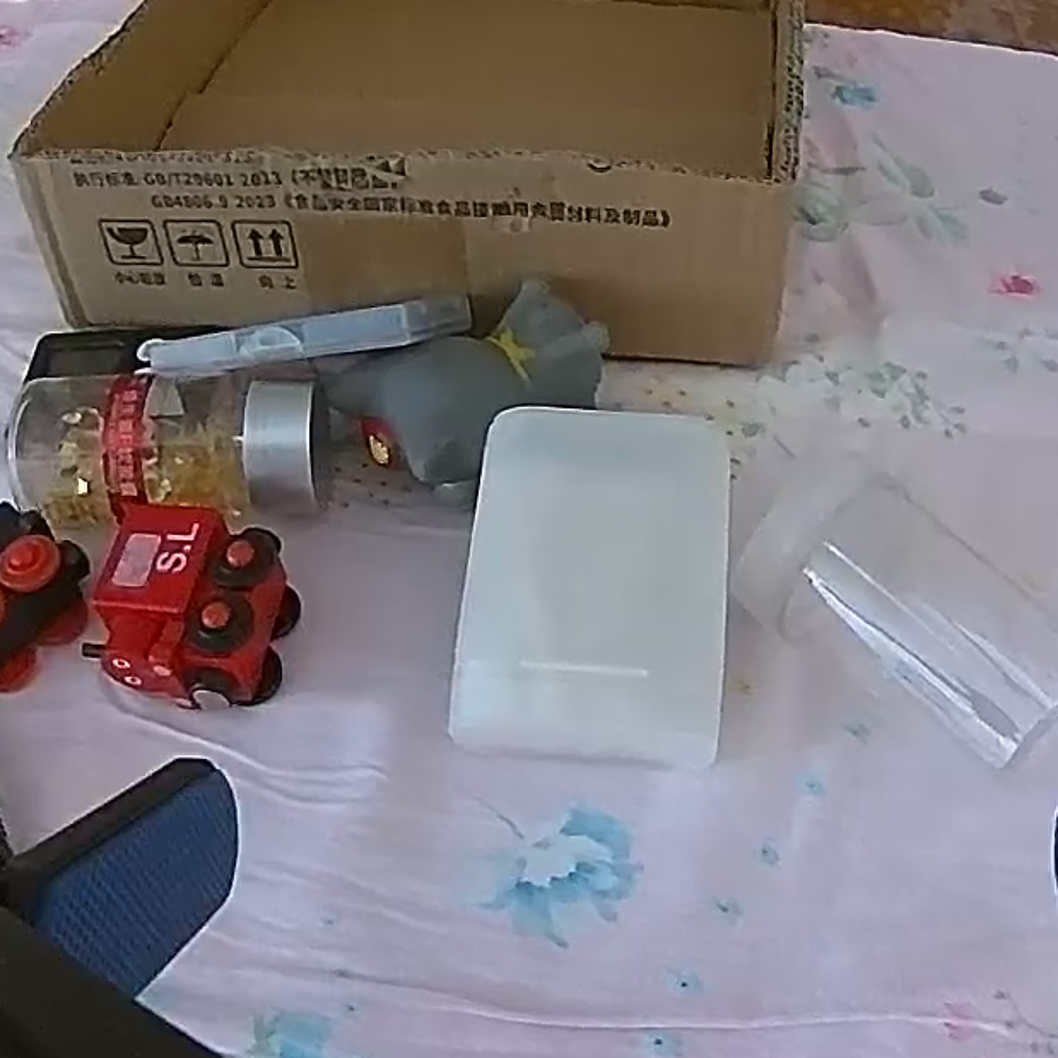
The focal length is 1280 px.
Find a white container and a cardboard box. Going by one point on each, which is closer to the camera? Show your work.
White container: at (592, 628), depth ≈ 29.9 cm
Cardboard box: at (412, 81), depth ≈ 50.8 cm
Comparison: 29.9 < 50.8
Closer to the camera: white container
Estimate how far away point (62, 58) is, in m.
0.537
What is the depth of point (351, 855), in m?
0.299
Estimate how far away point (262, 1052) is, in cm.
26.4
